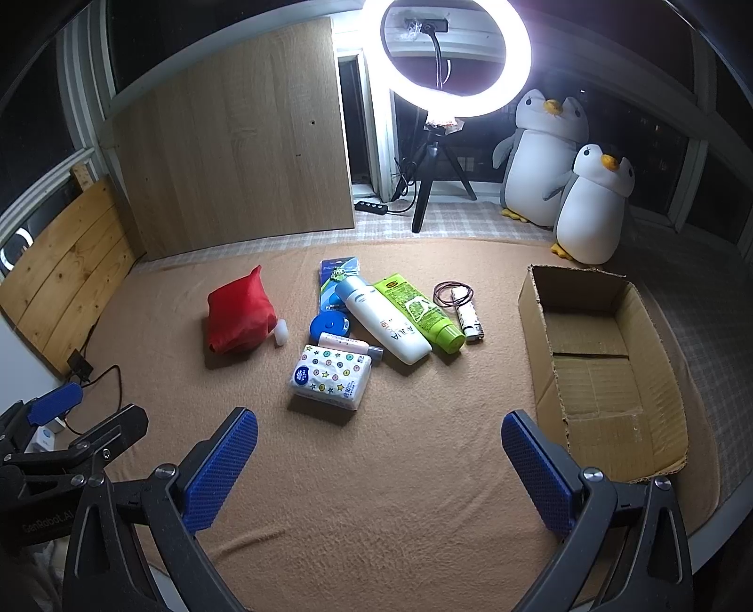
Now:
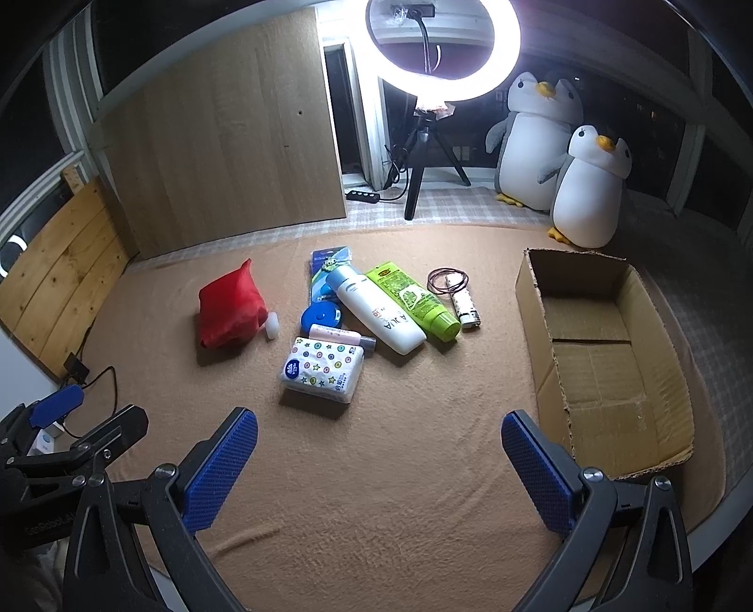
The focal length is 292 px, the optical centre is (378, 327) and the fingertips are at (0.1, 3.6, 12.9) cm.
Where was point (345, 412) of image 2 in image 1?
[352, 419]
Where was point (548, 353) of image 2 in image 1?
[548, 366]
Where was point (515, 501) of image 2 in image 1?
[514, 507]
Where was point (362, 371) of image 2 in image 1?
[369, 379]
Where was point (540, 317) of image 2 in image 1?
[541, 331]
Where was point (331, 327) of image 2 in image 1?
[339, 336]
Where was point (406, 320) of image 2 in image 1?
[412, 332]
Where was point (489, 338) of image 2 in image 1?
[492, 351]
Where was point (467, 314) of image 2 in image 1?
[471, 327]
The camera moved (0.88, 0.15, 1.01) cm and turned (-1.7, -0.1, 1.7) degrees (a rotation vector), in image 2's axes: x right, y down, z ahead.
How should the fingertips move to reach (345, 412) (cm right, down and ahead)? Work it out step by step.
Match in image 1: (352, 419)
Lens distortion: small
With the camera's turn undone = (352, 419) rotated by (1.7, 0.1, -1.7) degrees = (355, 410)
Disparity in x = 355 − 345 = 10 px
Pixels from centre = 355 − 378 = -23 px
Depth = (focal length × move right − pixels from centre × move ahead) / disparity = (292 × 0.88 − (-23) × 1.01) / 10 = (256.96 − (-23.23)) / 10 = 280.19 / 10 = 28.0 cm
Right of the camera ≈ -3.2 cm
Down from the camera ≈ 8.5 cm
Offset = (right, down, depth) − fingertips = (-3.2, 8.5, 28.0) − (0.1, 3.6, 12.9) = (-3.3, 4.9, 15.1) cm
Is that point where the fingertips would close? no
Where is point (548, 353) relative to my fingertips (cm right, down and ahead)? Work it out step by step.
Match in image 1: (548, 366)
Lens distortion: too large to triangulate
Depth ≈ 22.8 cm
Right of the camera ≈ 15.2 cm
Down from the camera ≈ 2.3 cm
Offset = (right, down, depth) − fingertips = (15.2, 2.3, 22.8) − (0.1, 3.6, 12.9) = (15.1, -1.3, 9.9) cm
Is that point where the fingertips would close? no
